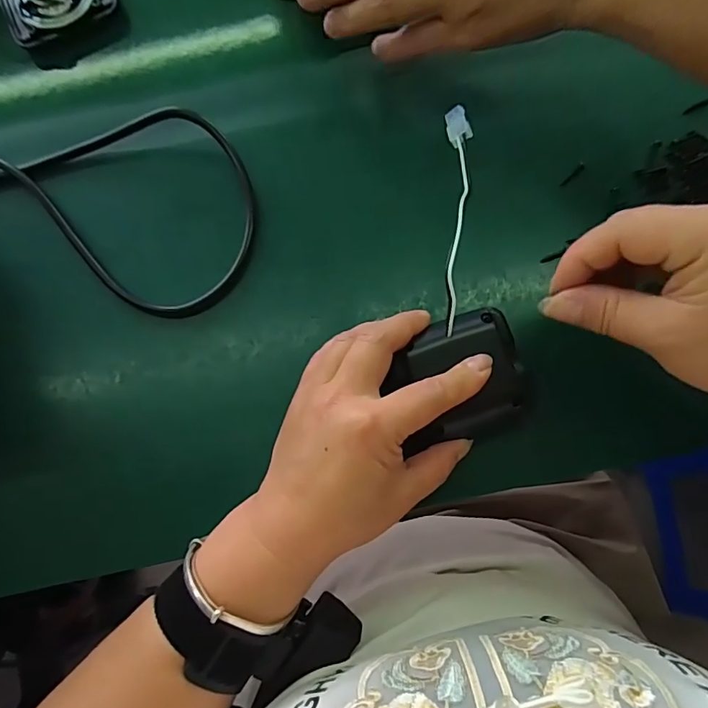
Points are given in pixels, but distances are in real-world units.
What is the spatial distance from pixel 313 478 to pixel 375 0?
254mm

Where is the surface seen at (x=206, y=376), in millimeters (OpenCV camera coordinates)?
(-88, 16, 291)

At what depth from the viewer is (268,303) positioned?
0.298 meters

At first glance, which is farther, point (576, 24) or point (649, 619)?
point (649, 619)

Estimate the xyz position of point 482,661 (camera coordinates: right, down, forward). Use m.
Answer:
(0.058, 0.140, 0.201)

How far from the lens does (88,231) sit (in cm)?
31.6

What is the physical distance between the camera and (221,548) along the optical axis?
0.223 m

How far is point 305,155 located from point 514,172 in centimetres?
13.2

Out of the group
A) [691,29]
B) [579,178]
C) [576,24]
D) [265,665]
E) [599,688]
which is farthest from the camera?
[579,178]

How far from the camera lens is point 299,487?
218 mm

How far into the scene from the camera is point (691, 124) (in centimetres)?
32.0

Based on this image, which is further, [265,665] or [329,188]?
[329,188]

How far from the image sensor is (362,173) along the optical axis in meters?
0.319

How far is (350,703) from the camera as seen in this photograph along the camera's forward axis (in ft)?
0.622

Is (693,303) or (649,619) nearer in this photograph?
(693,303)

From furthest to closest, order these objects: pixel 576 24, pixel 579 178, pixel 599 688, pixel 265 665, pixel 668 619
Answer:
pixel 668 619
pixel 579 178
pixel 576 24
pixel 265 665
pixel 599 688

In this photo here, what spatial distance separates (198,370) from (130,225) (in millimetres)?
104

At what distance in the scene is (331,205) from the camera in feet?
1.028

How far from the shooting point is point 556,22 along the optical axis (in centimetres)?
27.6

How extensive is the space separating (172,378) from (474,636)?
0.723ft

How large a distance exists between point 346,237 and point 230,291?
7.8 centimetres

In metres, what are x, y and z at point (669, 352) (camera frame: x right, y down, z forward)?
(0.136, 0.001, 0.208)

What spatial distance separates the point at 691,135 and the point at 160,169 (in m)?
0.334
